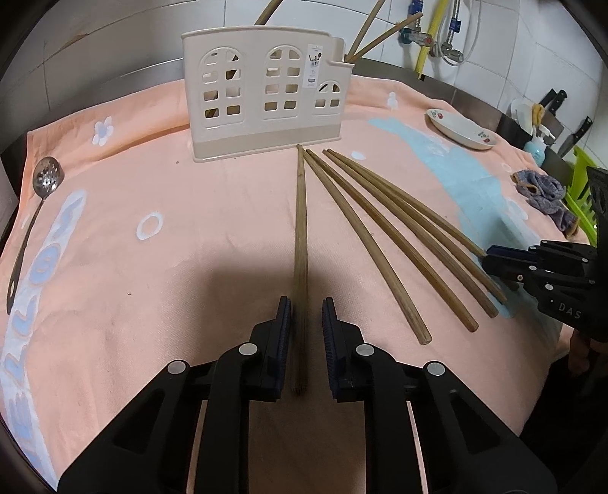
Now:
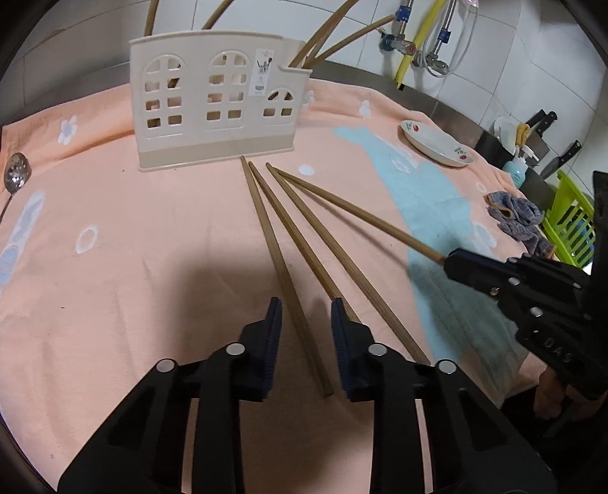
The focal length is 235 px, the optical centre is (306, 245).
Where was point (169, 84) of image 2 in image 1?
[227, 76]
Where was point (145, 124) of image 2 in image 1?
[203, 114]
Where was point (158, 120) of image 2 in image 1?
[216, 110]
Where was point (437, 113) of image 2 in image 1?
[456, 100]
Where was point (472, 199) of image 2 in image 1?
[501, 178]
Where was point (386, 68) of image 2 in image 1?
[406, 61]
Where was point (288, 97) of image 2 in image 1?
[335, 89]
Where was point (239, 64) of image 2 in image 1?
[293, 58]
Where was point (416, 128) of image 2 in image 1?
[441, 116]
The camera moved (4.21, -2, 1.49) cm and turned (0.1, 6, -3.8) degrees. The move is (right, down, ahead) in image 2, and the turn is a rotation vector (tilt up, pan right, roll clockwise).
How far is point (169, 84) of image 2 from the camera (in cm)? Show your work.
In image 1: (227, 76)
Lens distortion: too large to triangulate
Depth ≈ 14.8 cm
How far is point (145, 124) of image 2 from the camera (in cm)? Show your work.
In image 1: (203, 114)
Lens distortion: too large to triangulate
Depth ≈ 16.3 cm
